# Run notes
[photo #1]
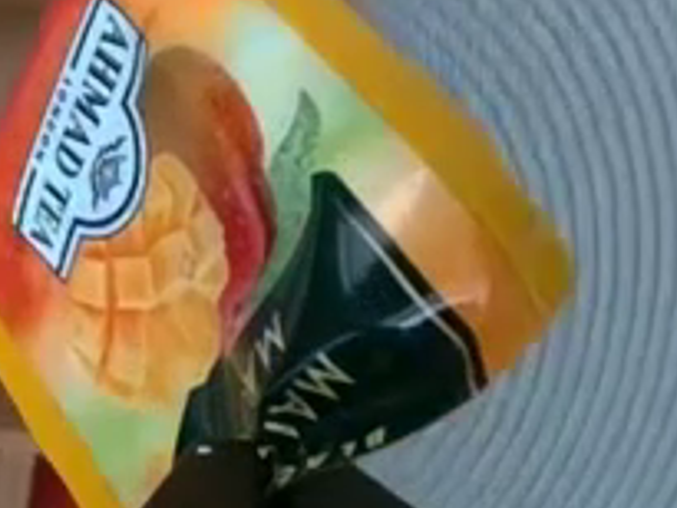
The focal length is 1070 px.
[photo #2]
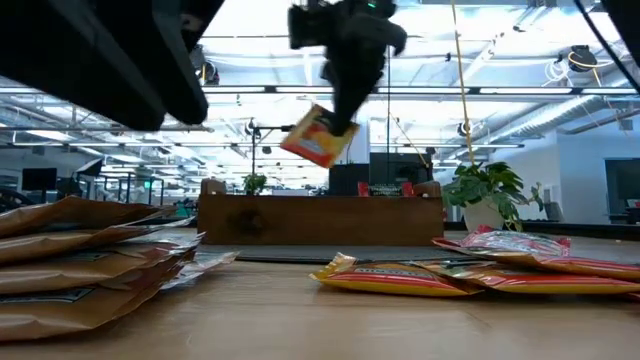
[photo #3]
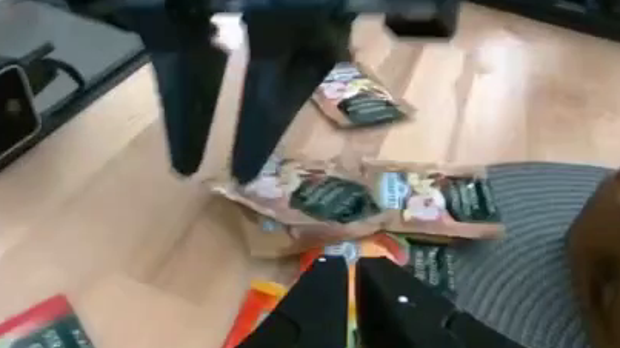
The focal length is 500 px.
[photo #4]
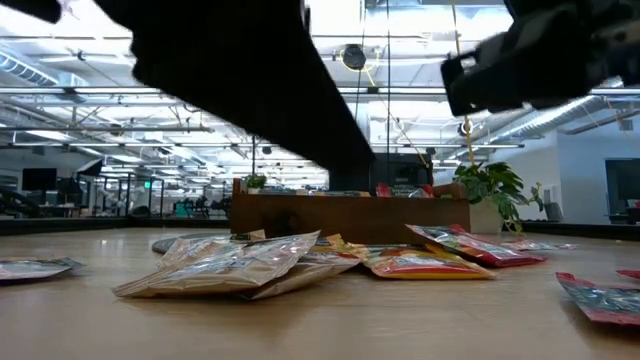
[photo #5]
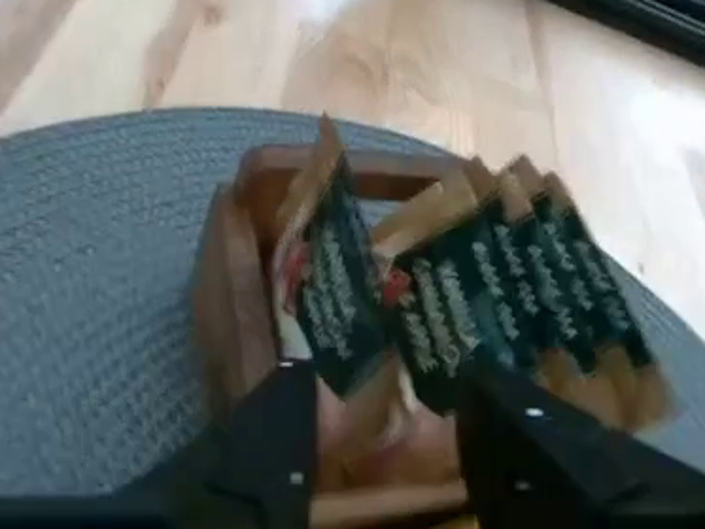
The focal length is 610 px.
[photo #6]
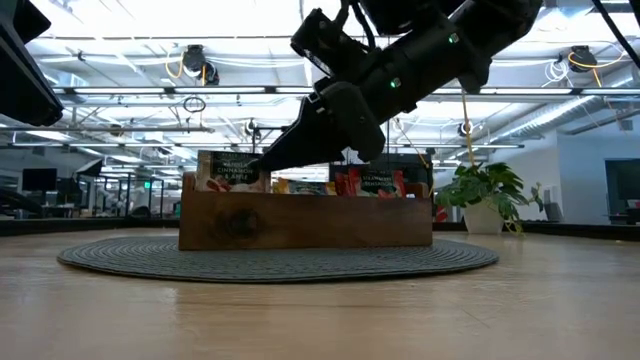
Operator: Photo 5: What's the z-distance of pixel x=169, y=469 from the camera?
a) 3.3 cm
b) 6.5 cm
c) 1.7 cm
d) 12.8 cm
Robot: b
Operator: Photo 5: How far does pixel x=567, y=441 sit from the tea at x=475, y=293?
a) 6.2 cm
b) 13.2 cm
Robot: a
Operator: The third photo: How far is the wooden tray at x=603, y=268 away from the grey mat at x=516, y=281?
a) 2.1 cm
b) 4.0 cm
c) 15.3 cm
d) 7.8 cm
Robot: b
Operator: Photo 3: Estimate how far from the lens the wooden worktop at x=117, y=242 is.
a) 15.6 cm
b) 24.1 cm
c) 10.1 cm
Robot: b
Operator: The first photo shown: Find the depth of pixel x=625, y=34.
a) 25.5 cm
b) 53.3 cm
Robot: a
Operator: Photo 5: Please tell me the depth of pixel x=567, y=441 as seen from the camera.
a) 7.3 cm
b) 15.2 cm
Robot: a
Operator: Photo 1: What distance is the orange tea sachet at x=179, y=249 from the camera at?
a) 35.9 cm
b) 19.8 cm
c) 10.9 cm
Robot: c
